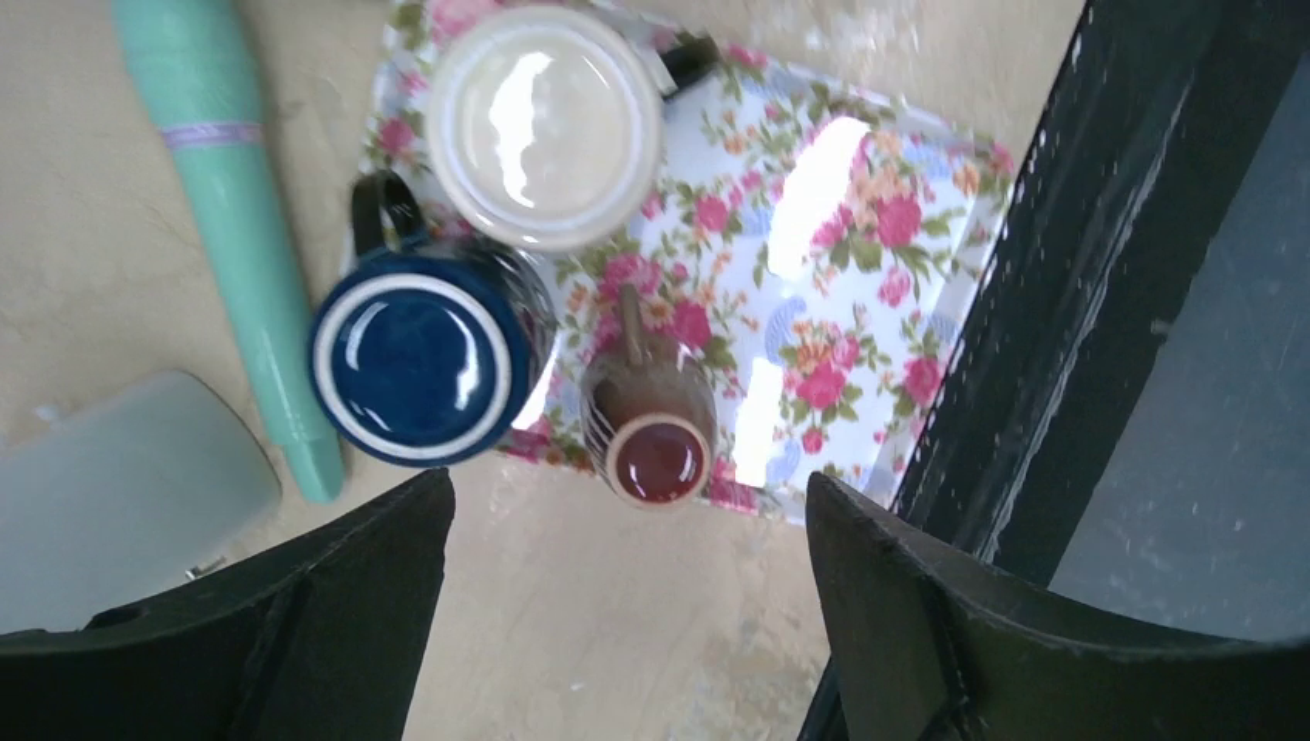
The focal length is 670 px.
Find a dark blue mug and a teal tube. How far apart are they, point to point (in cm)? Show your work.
Dark blue mug: at (434, 323), depth ≈ 23.8 cm
Teal tube: at (189, 57), depth ≈ 25.2 cm
Offset across the image ≈ 14.4 cm
Depth offset = 25.2 − 23.8 = 1.4 cm
Total distance = √(offset across the image² + depth offset²) = √(14.4² + 1.4²) = 14.5 cm
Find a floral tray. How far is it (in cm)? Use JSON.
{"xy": [802, 250], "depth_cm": 33.0}
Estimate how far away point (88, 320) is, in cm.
31.0
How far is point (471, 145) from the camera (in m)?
0.225
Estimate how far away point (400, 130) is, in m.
0.297
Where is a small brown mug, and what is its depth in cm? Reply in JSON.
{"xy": [648, 397], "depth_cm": 26.4}
